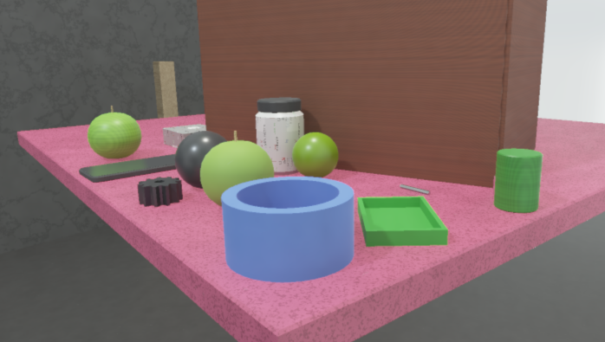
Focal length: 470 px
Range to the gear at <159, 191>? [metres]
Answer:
0.487 m.
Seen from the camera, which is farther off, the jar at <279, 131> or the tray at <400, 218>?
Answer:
The jar.
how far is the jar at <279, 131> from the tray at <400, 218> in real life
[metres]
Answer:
0.220 m.
